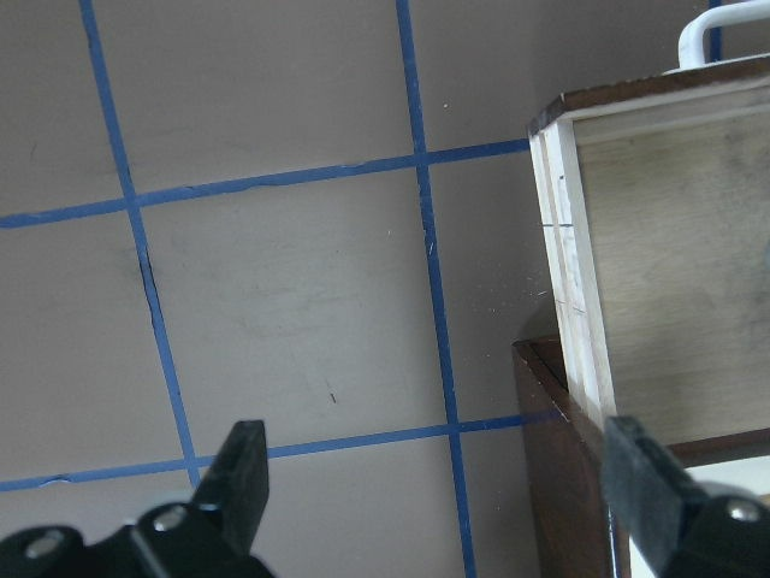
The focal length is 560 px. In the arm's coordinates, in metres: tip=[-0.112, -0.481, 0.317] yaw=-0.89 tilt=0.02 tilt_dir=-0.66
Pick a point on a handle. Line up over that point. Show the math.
Handle: pixel (691, 36)
Spot straight below the gripper: (408, 259)
Offset right in the image ≈ 0.150 m
Offset up in the image ≈ 0.140 m
Image right, in the arm's axes = (cos(yaw), sin(yaw)) = (cos(-0.89), sin(-0.89)) = (0.629, -0.777)
Image up, in the arm's axes = (-sin(yaw), cos(yaw)) = (0.777, 0.629)
Move = offset right × image right + offset up × image up = 0.150 × (0.629, -0.777) + 0.140 × (0.777, 0.629) = (0.203, -0.028) m
Target = tip + move = (-0.112, -0.481) + (0.203, -0.028) = (0.091, -0.509) m
Distance to move = √(0.203² + (-0.028)²) = 0.205 m
Lined up before the move (within 0.02 m)? 0.205 ≥ 0.02, so no
